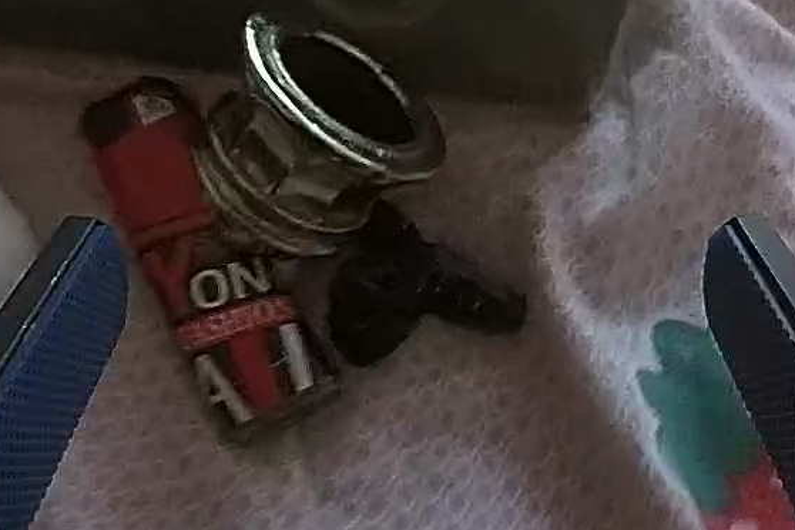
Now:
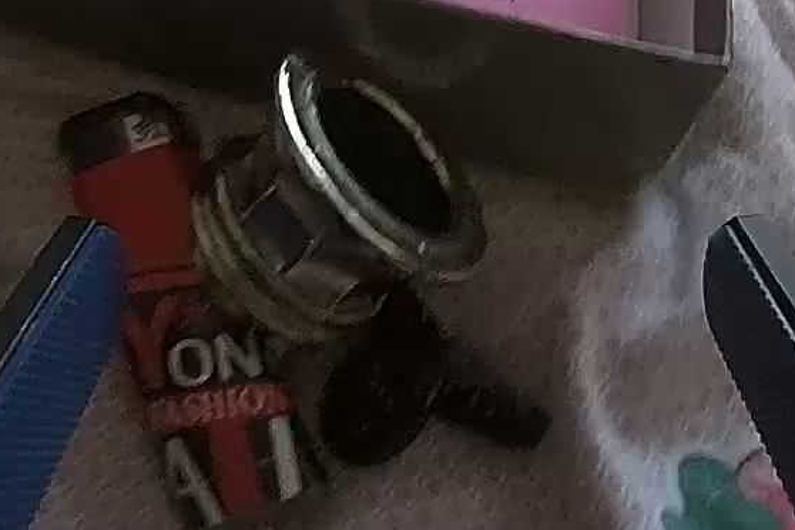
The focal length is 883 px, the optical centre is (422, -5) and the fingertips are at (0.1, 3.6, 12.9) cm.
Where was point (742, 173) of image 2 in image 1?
[675, 65]
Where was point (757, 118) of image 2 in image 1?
[684, 17]
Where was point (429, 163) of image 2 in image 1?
[389, 91]
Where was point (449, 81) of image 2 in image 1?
[406, 28]
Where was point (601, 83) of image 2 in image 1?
[540, 6]
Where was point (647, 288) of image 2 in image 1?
[604, 178]
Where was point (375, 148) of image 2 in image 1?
[343, 87]
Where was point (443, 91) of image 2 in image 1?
[401, 36]
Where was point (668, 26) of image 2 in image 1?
out of view
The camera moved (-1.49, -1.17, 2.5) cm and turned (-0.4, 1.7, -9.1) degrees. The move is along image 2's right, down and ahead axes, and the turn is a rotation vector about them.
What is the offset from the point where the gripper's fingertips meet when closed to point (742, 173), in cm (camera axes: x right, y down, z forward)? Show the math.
Match in image 1: (675, 65)
Lens distortion: too large to triangulate
Estimated depth: about 15.4 cm
Right of the camera: about 5.9 cm
Down from the camera: about 3.3 cm
Offset = (right, down, depth) - fingertips = (5.9, 3.3, 15.4) - (0.1, 3.6, 12.9) = (5.8, -0.3, 2.5) cm
Would the fingertips close on that exact spot? no
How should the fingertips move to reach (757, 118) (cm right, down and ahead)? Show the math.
Match in image 1: (684, 17)
Lens distortion: too large to triangulate
Estimated depth: about 16.2 cm
Right of the camera: about 6.5 cm
Down from the camera: about 2.4 cm
Offset = (right, down, depth) - fingertips = (6.5, 2.4, 16.2) - (0.1, 3.6, 12.9) = (6.4, -1.2, 3.3) cm
Would the fingertips close on that exact spot? no
